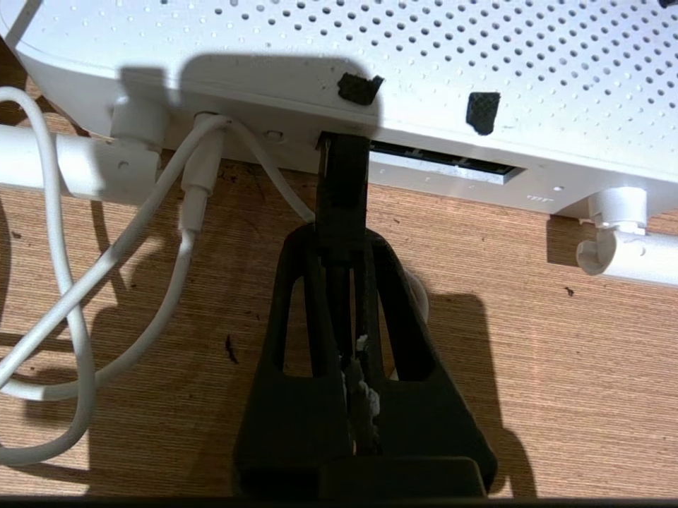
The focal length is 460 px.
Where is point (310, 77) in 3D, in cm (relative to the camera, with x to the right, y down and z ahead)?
(-0.7, -4.3, 11.2)

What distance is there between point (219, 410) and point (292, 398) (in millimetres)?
53

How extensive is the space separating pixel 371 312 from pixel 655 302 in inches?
4.59

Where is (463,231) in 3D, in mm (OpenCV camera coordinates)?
(40, -7, 152)

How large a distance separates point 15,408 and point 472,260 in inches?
5.42

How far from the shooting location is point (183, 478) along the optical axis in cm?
11.5

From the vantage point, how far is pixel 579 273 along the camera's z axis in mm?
157

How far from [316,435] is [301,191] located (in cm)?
8.7

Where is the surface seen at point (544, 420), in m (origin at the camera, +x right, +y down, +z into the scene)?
(0.061, 0.050, 0.141)

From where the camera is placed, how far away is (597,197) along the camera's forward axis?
0.456 ft

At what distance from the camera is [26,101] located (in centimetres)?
10.1

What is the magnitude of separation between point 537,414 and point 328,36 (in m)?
0.12

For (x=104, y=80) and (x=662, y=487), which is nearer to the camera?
(x=104, y=80)

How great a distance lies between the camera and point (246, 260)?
13.3cm

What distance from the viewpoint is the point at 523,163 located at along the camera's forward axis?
126mm

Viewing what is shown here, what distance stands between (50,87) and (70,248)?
0.04 meters

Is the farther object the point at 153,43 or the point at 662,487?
the point at 662,487

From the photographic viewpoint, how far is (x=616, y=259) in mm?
130

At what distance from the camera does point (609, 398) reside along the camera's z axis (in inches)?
5.80

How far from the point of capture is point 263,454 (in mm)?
68

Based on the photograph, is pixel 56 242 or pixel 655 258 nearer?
pixel 56 242
